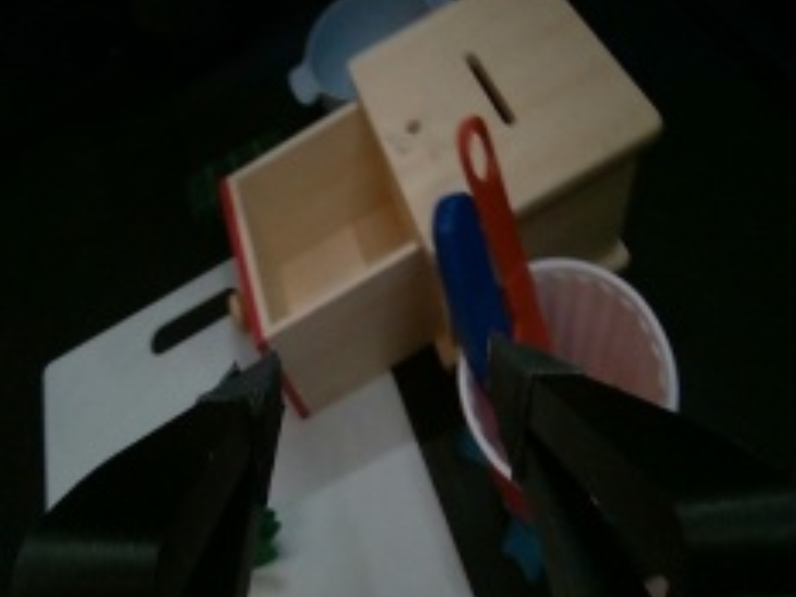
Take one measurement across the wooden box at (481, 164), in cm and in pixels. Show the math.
Actual size ≈ 26.4 cm
Opposite edges: (245, 302), (628, 79)
Apparent size = √((628 - 245)² + (302 - 79)²) = 443 px
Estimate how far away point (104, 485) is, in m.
0.083
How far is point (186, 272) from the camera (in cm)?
50.9
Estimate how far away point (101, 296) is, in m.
0.522
